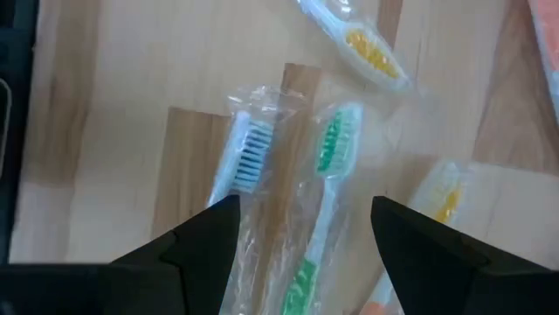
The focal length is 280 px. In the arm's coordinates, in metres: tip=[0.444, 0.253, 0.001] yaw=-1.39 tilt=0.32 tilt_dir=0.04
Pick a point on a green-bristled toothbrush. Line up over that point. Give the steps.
Green-bristled toothbrush: at (336, 154)
Going straight down, the gripper lands at: (303, 203)
Error right in the image ≈ 0.013 m
Error up in the image ≈ 0.020 m
Image right, in the arm's axes = (cos(yaw), sin(yaw)) = (cos(-1.39), sin(-1.39)) = (0.180, -0.984)
Image up, in the arm's axes = (-sin(yaw), cos(yaw)) = (0.984, 0.180)
Move = error right × image right + error up × image up = 0.013 × (0.180, -0.984) + 0.020 × (0.984, 0.180) = (0.022, -0.009) m
Target = tip + move = (0.444, 0.253) + (0.022, -0.009) = (0.466, 0.244) m
Length of the move = √(0.022² + (-0.009)²) = 0.024 m
Already lined up (within 0.02 m)? 0.024 ≥ 0.02, so no
